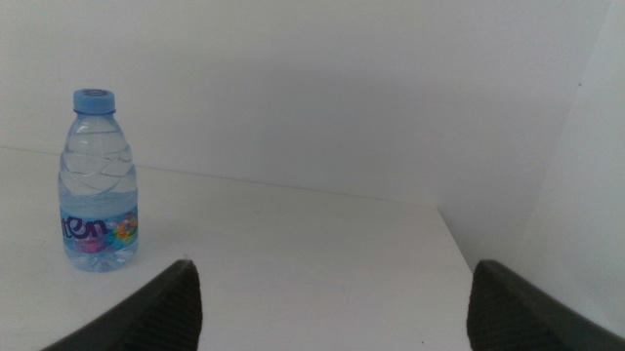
Question: To slide the bottle at x=96, y=174 away from the centre of the photo, which side of it should I push, right or left?
Answer: right

Question: Trimming the image upward from its lower edge, which of the bottle at x=96, y=174 or the blue cap at x=94, y=100 is the last to be trimmed off?
Answer: the blue cap

Question: If paint floods the photo upward from the bottom, does the blue cap at x=94, y=100 stay clear of it longer than the bottle at x=96, y=174?
Answer: yes

